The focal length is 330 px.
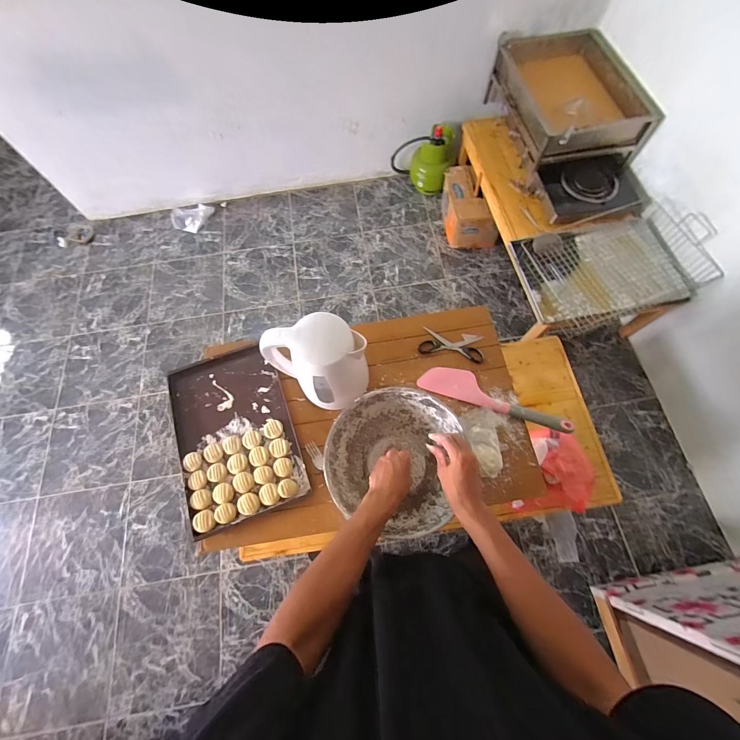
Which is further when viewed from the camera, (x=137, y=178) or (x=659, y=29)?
(x=137, y=178)

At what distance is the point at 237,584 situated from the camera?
1.282 m

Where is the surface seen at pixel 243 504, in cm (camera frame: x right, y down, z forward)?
(-25.1, 26.7, 65.6)

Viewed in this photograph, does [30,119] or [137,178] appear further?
[137,178]

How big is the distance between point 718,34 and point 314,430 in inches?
69.71

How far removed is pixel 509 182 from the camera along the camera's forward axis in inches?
57.80

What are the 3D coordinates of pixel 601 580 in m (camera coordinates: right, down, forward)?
(0.881, 0.800, 1.259)

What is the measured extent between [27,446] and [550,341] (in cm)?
224.1

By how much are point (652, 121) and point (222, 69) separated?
1756 mm

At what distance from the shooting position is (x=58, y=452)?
146.8 centimetres

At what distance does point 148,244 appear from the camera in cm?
187.3

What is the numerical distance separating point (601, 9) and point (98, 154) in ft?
7.691

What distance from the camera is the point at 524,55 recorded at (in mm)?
1472

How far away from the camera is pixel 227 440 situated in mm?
714

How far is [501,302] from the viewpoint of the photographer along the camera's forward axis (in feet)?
5.480

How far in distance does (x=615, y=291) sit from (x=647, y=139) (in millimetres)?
630

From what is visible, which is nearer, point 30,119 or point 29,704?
point 29,704

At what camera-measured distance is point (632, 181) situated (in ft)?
4.449

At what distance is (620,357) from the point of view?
152.9 centimetres

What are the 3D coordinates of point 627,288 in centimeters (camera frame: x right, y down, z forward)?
(98.2, -31.2, 126.6)

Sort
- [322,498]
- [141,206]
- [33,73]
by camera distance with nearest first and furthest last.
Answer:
[322,498] < [33,73] < [141,206]

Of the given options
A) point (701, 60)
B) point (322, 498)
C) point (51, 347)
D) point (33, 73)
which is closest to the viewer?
point (322, 498)

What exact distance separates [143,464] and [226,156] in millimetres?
1569
